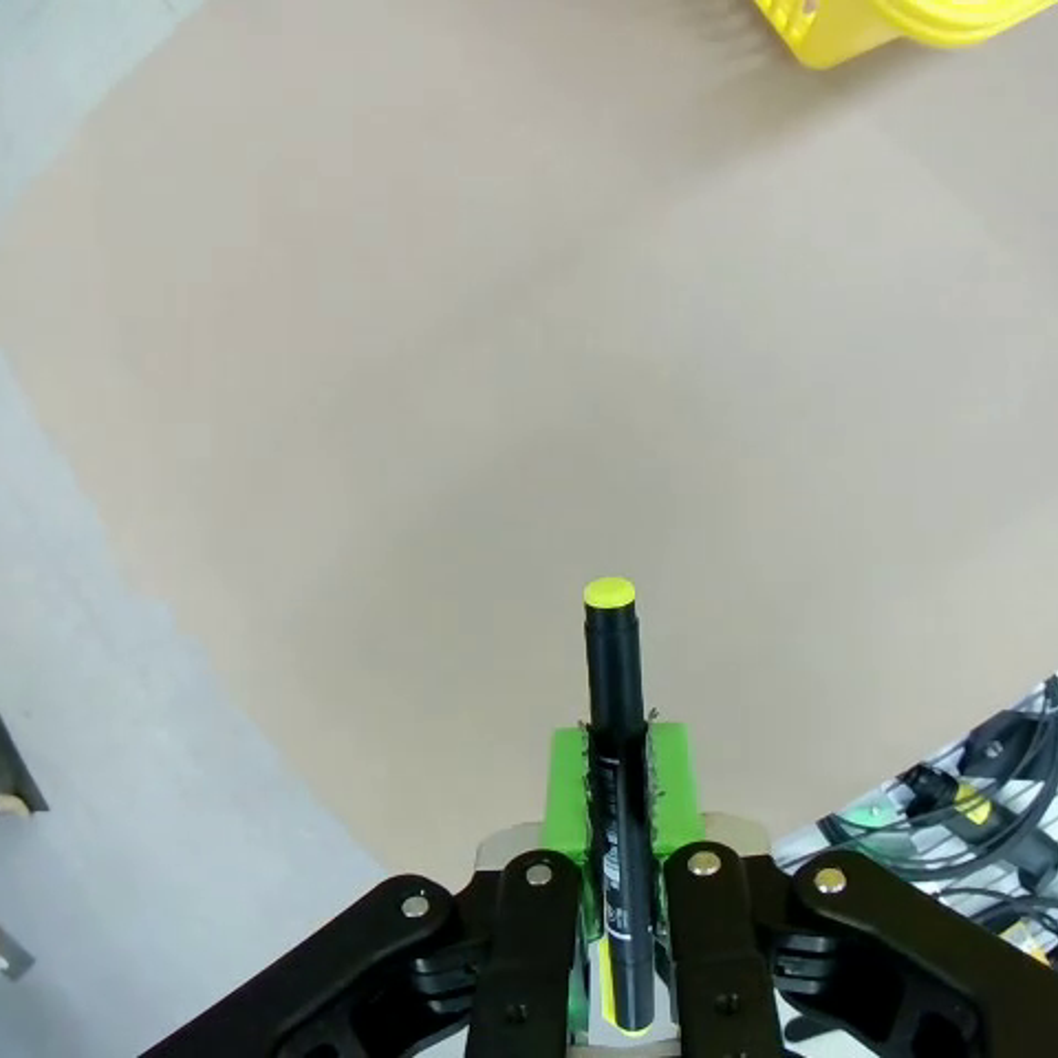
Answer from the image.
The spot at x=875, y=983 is 32 cm above the table.
